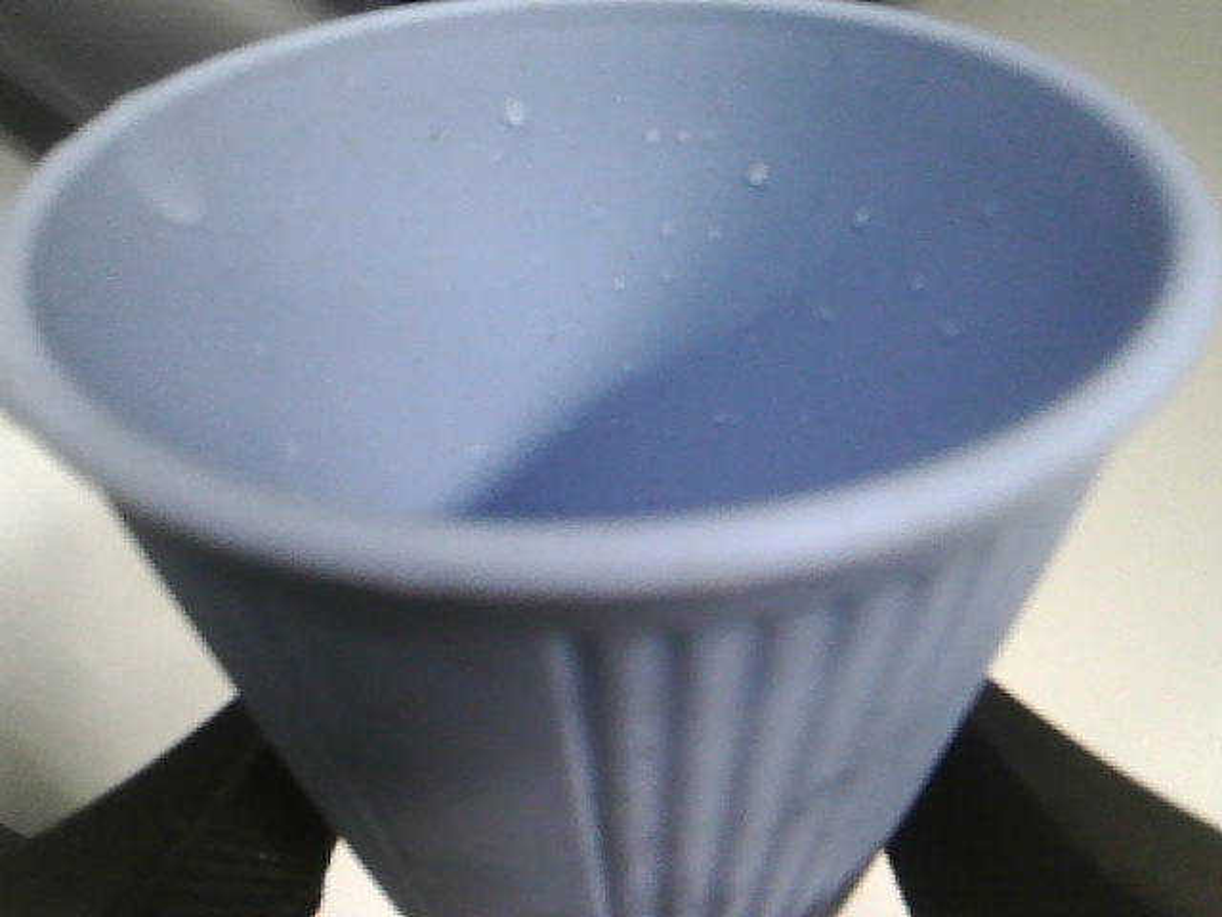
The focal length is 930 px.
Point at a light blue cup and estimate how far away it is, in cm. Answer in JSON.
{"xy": [604, 400], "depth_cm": 12.2}
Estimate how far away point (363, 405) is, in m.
0.10
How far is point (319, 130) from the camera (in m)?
0.09
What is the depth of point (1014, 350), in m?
0.08
